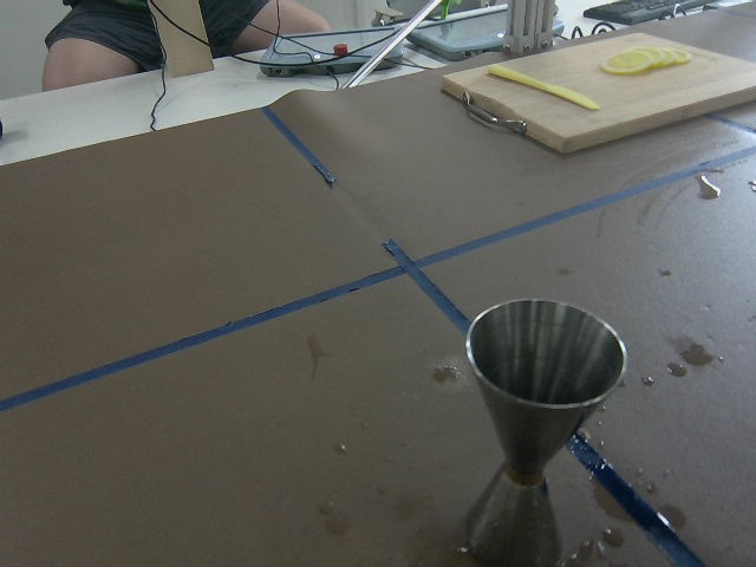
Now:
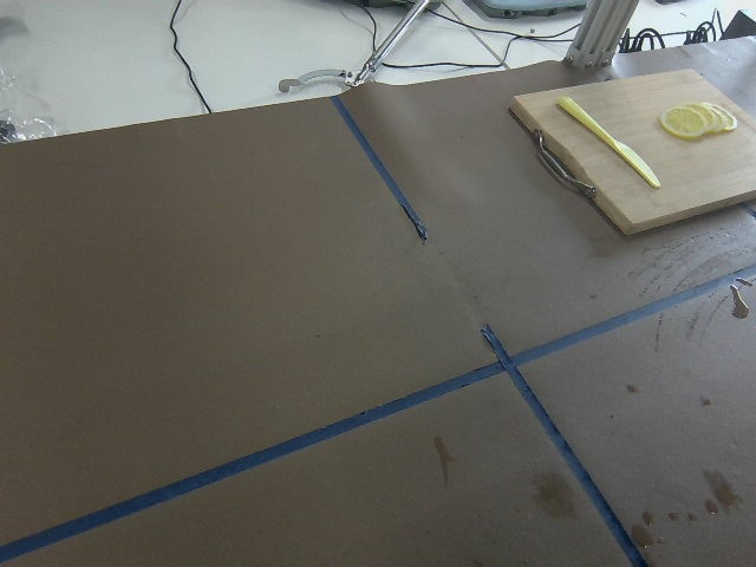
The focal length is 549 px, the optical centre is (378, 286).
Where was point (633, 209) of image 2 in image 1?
[567, 127]
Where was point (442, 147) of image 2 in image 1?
[366, 122]
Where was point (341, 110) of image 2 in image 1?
[269, 114]
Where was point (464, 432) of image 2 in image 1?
[346, 329]
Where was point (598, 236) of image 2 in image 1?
[530, 159]
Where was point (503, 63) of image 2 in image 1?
hidden
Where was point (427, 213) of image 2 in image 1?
[340, 167]
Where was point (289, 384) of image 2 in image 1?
[153, 308]
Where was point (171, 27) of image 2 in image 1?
[153, 116]
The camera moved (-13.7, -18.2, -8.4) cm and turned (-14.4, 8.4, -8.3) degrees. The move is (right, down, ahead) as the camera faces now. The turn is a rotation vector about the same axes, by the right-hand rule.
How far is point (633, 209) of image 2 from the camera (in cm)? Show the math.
Same point in image 1: (567, 127)
Lens distortion: small
Without the rotation = (567, 127) rotated by (14.4, -8.4, 8.3) degrees = (528, 0)
Disparity in y = 0 − 209 = -209 px
Pixels from centre = 0 − 286 = -286 px
Depth = (focal length × move down − pixels from centre × move ahead) ÷ disparity = (549 × (-18.2) − (-286) × (-8.4)) ÷ (-209) = (-9991.8 − 2402.4) ÷ (-209) = -12394.2 ÷ (-209) = 59.3 cm
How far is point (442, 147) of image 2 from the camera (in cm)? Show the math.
Same point in image 1: (366, 122)
Lens distortion: small
Without the rotation = (366, 122) rotated by (14.4, -8.4, 8.3) degrees = (316, -53)
Disparity in y = -53 − 147 = -200 px
Pixels from centre = -53 − 286 = -339 px
Depth = (focal length × move down − pixels from centre × move ahead) ÷ disparity = (549 × (-18.2) − (-339) × (-8.4)) ÷ (-200) = (-9991.8 − 2847.6) ÷ (-200) = -12839.4 ÷ (-200) = 64.2 cm
